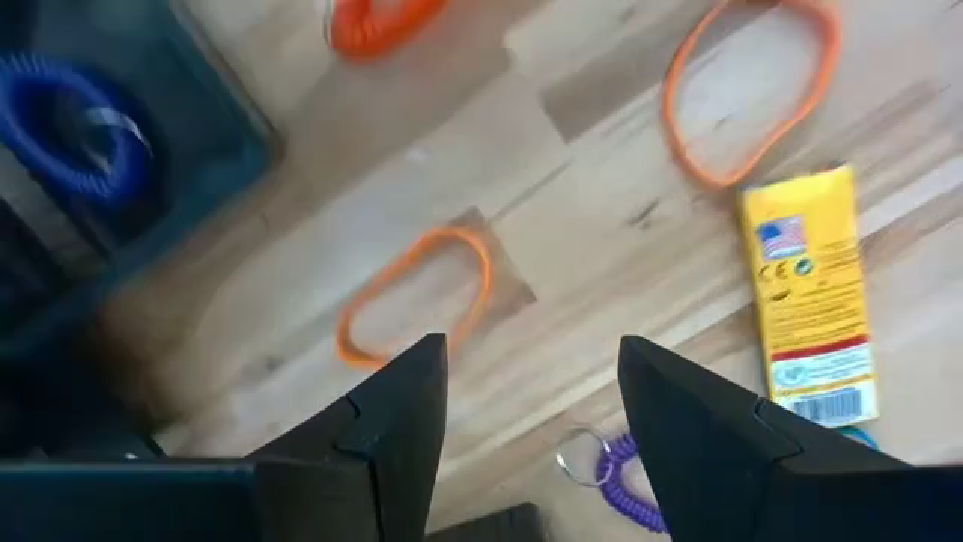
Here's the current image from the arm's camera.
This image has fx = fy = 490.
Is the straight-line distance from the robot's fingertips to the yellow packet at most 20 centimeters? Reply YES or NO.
YES
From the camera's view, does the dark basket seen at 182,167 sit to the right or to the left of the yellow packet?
Left
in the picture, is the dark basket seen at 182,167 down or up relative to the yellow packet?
Up
